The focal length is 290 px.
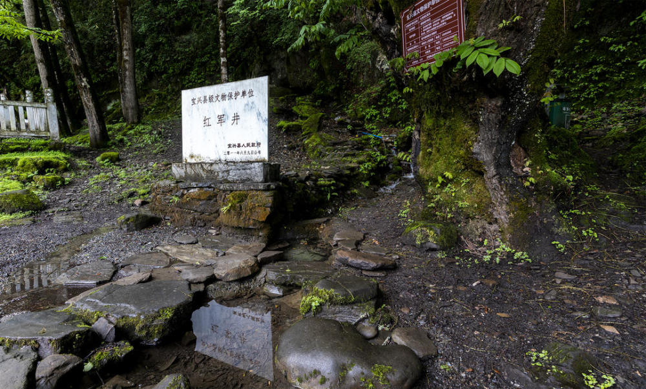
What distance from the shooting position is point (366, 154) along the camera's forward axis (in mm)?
7945

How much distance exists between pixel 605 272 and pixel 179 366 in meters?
3.81

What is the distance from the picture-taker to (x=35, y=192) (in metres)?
6.90

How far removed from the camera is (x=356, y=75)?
12203 mm

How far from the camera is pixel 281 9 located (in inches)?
504

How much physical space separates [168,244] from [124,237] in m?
0.94

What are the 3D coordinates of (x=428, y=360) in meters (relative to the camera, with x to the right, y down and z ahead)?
(0.74, 1.17, 2.06)

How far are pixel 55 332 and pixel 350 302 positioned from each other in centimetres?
228

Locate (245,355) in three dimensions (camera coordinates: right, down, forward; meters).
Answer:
(-0.62, 1.28, 2.33)

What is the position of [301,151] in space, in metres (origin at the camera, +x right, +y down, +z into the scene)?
(-0.66, -1.30, 8.88)

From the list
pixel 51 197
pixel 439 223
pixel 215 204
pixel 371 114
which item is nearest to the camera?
pixel 439 223

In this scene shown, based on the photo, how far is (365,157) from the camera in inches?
305

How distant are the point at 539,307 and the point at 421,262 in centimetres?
120

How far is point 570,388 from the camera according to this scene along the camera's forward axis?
172cm

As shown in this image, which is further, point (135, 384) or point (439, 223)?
point (439, 223)

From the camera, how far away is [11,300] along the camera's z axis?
2.96 meters

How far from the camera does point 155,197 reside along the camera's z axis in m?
5.56

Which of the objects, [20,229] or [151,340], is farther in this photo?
[20,229]

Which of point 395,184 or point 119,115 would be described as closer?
point 395,184

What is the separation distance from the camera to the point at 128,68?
1180 centimetres

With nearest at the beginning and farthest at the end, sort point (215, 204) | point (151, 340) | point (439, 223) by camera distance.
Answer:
point (151, 340) → point (439, 223) → point (215, 204)

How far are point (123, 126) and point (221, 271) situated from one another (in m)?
12.3

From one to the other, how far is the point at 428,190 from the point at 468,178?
558mm
